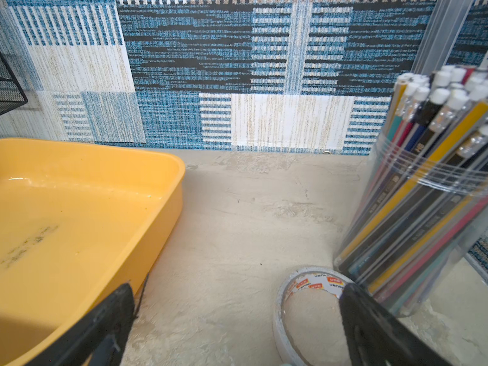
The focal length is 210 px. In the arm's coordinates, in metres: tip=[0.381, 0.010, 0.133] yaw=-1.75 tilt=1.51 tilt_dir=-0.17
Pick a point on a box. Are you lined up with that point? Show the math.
Box: at (37, 202)
Going straight down, the gripper lands: below the image
Gap right in the image ≈ -0.313 m
Gap up in the image ≈ 0.203 m
Image right, in the arm's axes = (cos(yaw), sin(yaw)) = (cos(-1.75), sin(-1.75)) = (-0.178, -0.984)
Image up, in the arm's axes = (-sin(yaw), cos(yaw)) = (0.984, -0.178)
Move = gap right × image right + gap up × image up = -0.313 × (-0.178, -0.984) + 0.203 × (0.984, -0.178) = (0.255, 0.272) m
New position = tip + move = (0.381, 0.010) + (0.255, 0.272) = (0.636, 0.282) m
Length of the move = √(0.255² + 0.272²) = 0.373 m
Lined up (within 0.02 m)? 0.373 ≥ 0.02, so no
